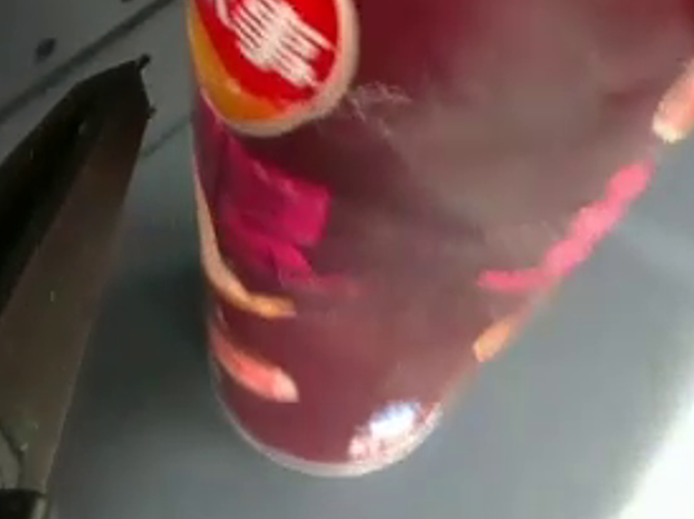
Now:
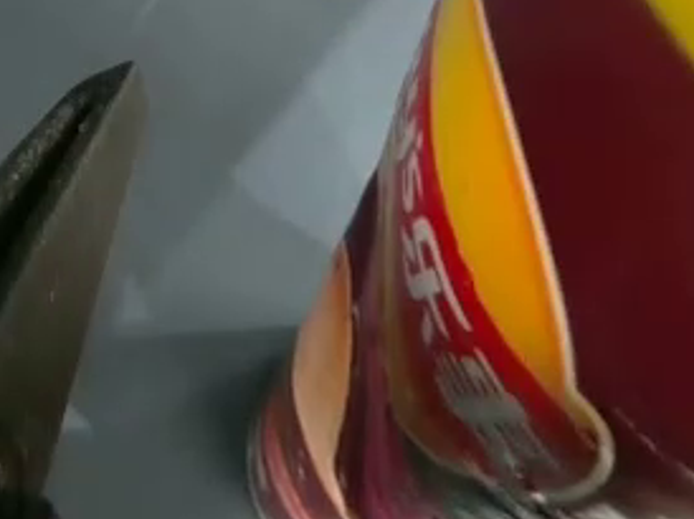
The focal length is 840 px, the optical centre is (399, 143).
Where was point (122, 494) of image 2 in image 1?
out of view
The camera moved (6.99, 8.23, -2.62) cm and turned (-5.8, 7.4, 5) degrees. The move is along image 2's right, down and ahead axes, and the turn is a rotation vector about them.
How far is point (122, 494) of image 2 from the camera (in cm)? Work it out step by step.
Same point in image 1: out of view, so can't triangulate
Depth ≈ 17.8 cm
